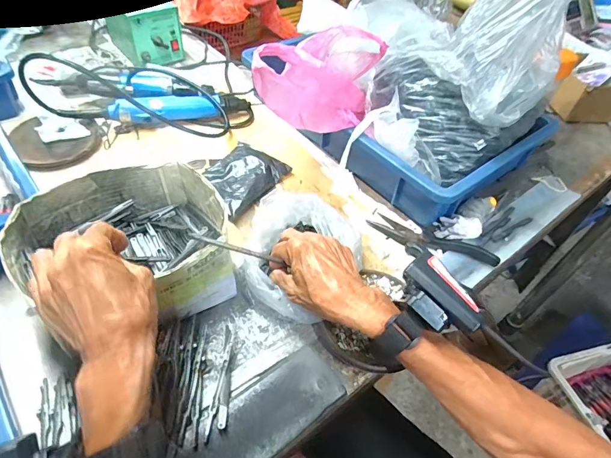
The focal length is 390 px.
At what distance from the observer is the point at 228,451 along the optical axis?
1.029 ft

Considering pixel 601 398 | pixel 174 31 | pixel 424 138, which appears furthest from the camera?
pixel 601 398

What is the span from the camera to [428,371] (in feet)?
1.011

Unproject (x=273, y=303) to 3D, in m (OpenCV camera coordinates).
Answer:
(-0.031, 0.072, 0.379)

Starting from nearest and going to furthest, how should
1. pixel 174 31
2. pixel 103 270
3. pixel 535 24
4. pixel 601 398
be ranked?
pixel 103 270 < pixel 535 24 < pixel 174 31 < pixel 601 398

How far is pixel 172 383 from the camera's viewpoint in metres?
0.330

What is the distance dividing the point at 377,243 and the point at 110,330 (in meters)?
0.331

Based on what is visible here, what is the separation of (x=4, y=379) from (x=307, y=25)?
0.739 meters

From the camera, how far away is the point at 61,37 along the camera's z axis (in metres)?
0.791

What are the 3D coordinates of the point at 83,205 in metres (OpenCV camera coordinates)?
(-0.229, -0.025, 0.405)

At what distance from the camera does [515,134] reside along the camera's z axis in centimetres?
52.5

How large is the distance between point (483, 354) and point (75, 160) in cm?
111.4

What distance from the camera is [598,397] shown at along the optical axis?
880mm

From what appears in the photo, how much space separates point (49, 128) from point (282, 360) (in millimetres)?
483

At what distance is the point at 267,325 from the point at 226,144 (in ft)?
1.051

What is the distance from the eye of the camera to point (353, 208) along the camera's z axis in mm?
527

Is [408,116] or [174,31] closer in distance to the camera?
[408,116]

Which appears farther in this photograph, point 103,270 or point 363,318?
point 363,318

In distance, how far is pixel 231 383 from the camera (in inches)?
14.11

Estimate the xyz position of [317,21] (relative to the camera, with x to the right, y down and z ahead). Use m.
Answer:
(0.023, -0.408, 0.770)

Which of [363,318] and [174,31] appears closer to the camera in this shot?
[363,318]

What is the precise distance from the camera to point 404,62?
51.3cm

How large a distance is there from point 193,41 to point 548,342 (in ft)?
3.862
